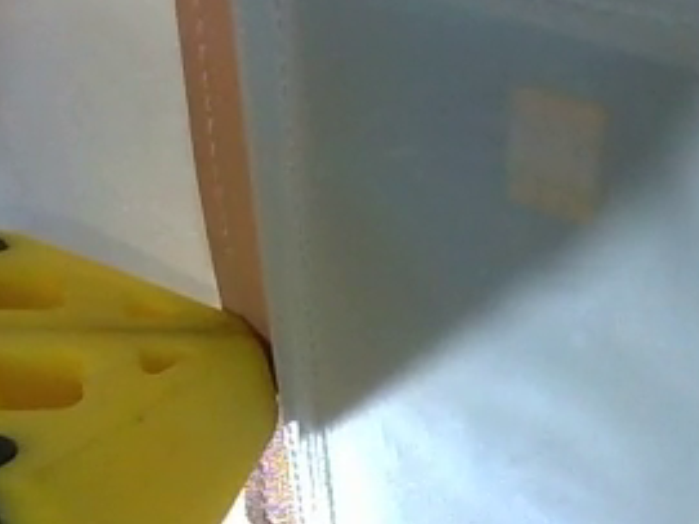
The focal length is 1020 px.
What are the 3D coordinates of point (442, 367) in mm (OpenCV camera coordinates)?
(9, 11, 102)

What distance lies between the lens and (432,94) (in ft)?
0.28

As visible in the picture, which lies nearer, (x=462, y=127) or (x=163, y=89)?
(x=462, y=127)

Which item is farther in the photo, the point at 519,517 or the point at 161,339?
the point at 161,339

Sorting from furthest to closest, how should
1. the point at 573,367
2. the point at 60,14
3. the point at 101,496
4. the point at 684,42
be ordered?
the point at 60,14
the point at 101,496
the point at 573,367
the point at 684,42

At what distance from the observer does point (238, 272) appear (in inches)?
5.08

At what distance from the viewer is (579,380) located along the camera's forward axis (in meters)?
0.09

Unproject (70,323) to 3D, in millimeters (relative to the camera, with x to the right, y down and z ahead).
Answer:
(-33, 7, 131)

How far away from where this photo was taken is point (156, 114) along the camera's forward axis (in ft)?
0.44

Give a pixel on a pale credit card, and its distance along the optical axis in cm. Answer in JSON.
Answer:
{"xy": [555, 153], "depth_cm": 7.9}

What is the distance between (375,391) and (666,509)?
0.114 feet

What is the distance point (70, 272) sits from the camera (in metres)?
0.14

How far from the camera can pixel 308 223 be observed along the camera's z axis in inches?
4.23

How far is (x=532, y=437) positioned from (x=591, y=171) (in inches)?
1.22

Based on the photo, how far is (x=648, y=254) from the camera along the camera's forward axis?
7.7 centimetres

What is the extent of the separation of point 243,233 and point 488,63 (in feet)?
0.17

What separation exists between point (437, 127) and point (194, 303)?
0.06m

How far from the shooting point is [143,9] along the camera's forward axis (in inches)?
4.98
